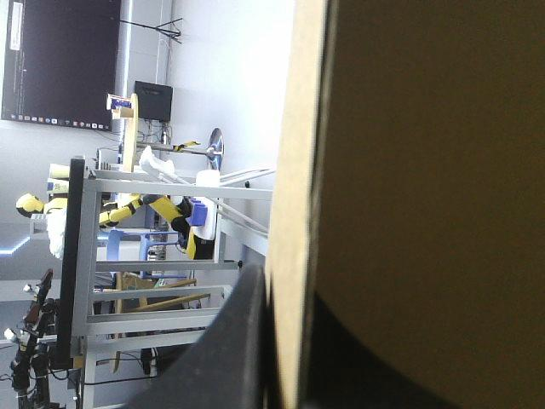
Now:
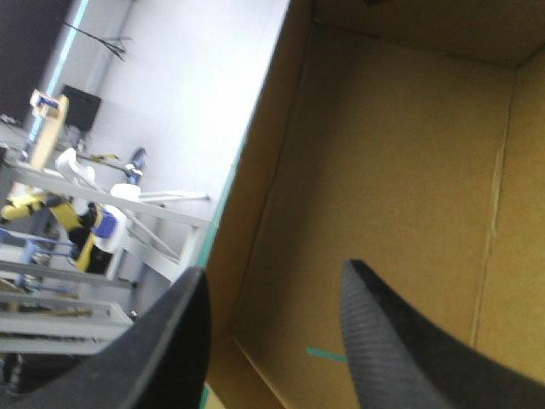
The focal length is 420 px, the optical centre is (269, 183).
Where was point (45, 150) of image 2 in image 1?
[130, 151]
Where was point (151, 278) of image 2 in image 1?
[251, 256]
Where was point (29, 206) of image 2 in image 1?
[130, 206]
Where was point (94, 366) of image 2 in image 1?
on the gripper
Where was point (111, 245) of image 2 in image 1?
[208, 233]
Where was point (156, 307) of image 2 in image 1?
on the gripper
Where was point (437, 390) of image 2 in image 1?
on the gripper
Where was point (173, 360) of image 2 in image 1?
on the gripper
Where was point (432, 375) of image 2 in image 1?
on the gripper
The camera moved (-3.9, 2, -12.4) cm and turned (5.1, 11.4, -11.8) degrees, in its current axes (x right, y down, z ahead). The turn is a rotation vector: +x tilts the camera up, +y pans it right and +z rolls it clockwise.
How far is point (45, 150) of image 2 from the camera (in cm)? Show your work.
Same point in image 1: (130, 151)
Lens distortion: small
With the camera's turn undone = (130, 151) rotated by (-5.1, -11.4, 11.8) degrees = (38, 148)
Disparity in x = 38 - 45 = -7 px, too small to triangulate
Estimated depth ≈ 431.6 cm
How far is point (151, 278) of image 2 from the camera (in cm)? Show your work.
Same point in image 1: (251, 256)
Lens distortion: small
With the camera's turn undone = (251, 256) rotated by (-5.1, -11.4, 11.8) degrees = (145, 284)
Disparity in x = 145 - 151 = -6 px, too small to triangulate
Estimated depth ≈ 348.9 cm
